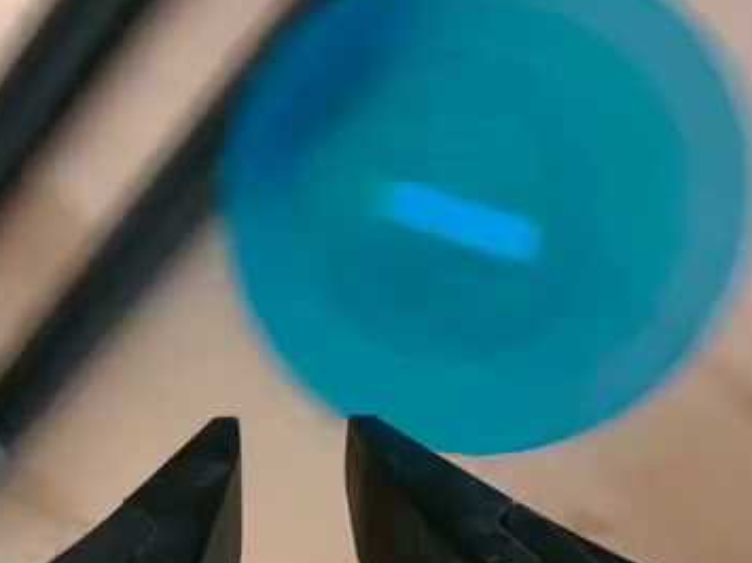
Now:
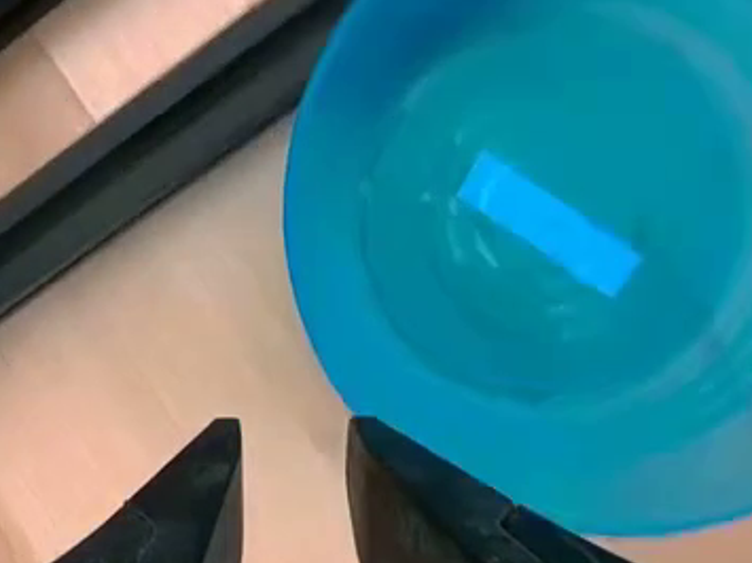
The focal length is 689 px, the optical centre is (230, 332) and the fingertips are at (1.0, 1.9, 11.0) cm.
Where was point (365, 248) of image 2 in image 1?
[319, 274]
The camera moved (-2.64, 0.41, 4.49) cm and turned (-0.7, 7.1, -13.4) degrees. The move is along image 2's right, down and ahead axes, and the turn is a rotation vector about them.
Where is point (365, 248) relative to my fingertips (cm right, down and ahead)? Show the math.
Same point in image 1: (319, 274)
Lens distortion: small
With the camera's turn undone = (319, 274) rotated by (0.7, -7.1, 13.4) degrees = (246, 278)
Parallax in x = 246 - 365 = -119 px
Pixels from centre = 246 - 230 = 16 px
Depth = (focal length * move right - pixels from centre * move ahead) / parallax = (689 * (-2.64) - 16 * 4.49) / (-119) = (-1818.96 - 71.84) / (-119) = -1890.8 / (-119) = 15.9 cm
Right of the camera = (x - centre x) * depth / focal length = (365 - 230) * 15.9 / 689 = 3.1 cm
Down from the camera = (y - centre y) * depth / focal length = (248 - 332) * 15.9 / 689 = -1.9 cm
Offset = (right, down, depth) - fingertips = (3.1, -1.9, 15.9) - (1.0, 1.9, 11.0) = (2.1, -3.8, 4.9) cm
Between the fingers? no
